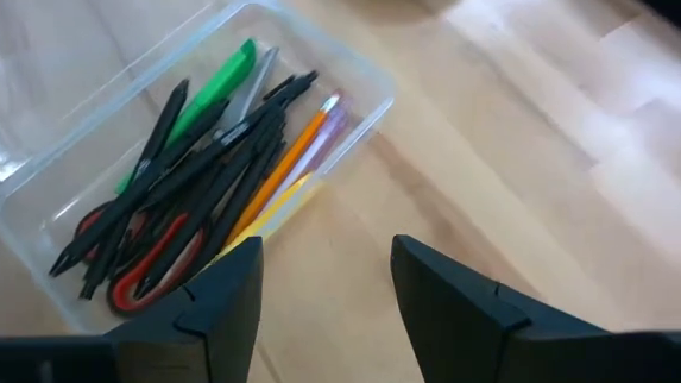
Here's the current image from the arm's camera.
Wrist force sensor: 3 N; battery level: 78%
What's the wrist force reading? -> The wrist force sensor reads 3 N.
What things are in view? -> Pens, a pencil, scissors, clear bin, wooden surface, gripper fingers
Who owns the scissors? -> Can't tell from the photo.
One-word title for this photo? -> Stationery
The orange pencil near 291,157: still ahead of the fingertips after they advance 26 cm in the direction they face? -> no
